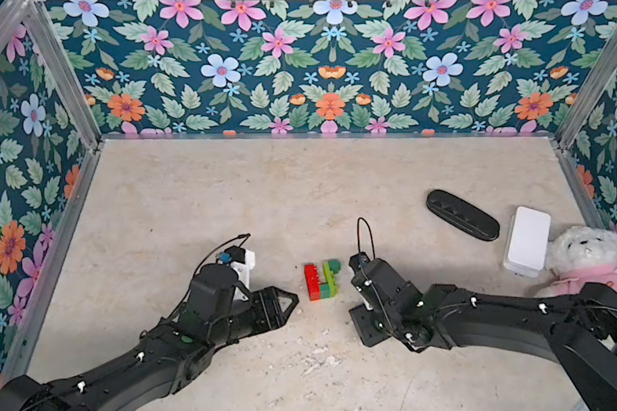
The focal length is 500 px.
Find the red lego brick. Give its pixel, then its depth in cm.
(312, 278), 95.5 cm
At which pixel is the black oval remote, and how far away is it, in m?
(450, 209), 1.045 m
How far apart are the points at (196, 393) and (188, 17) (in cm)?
72.0
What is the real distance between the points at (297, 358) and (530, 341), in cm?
45.7
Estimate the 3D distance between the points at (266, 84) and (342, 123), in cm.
21.8
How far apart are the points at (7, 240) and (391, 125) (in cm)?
87.6
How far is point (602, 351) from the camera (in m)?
0.47
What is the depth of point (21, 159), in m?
0.99
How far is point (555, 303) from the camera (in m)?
0.53
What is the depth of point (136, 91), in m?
1.16
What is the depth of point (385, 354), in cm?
88.7
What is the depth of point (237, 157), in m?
1.19
